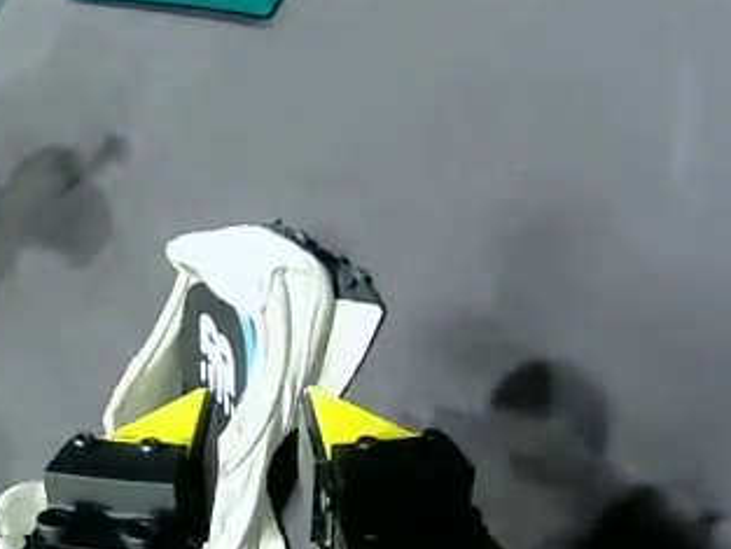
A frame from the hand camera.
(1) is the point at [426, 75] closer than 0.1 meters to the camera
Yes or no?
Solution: No
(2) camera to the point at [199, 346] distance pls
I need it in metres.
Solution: Its depth is about 0.241 meters.
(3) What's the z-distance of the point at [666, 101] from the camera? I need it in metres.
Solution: Maybe 0.250 meters.
